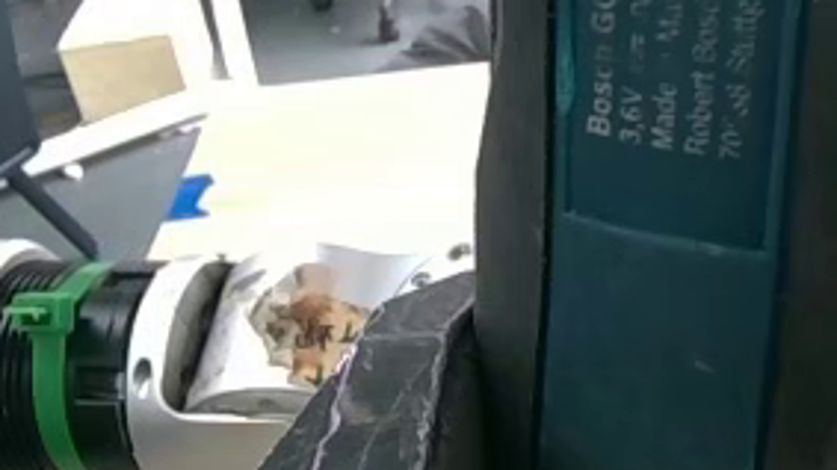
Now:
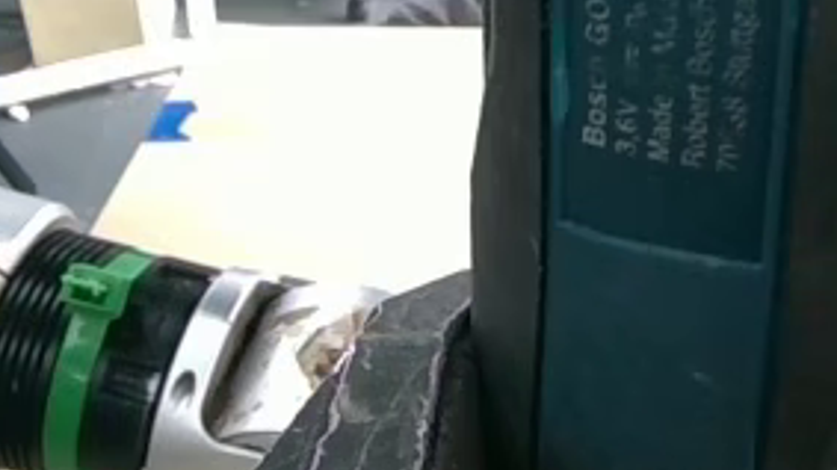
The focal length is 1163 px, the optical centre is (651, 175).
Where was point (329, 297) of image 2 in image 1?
hidden
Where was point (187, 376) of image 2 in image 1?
moved
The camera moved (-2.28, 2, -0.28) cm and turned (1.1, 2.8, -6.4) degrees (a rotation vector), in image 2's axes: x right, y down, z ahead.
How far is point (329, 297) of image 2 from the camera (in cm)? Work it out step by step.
Match in image 1: hidden, so can't triangulate
Depth ~ 27.2 cm
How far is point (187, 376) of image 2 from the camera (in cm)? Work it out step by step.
Match in image 1: it moved, so can't triangulate
Depth ~ 24.9 cm
